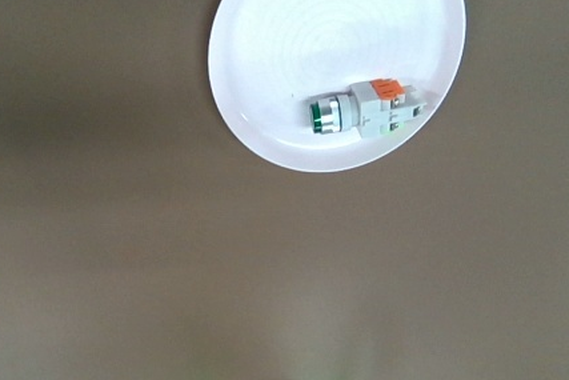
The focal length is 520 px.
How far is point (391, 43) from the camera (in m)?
0.38
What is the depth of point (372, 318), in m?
0.57
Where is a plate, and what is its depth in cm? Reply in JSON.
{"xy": [328, 11], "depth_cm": 36.6}
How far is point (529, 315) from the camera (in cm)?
57.0
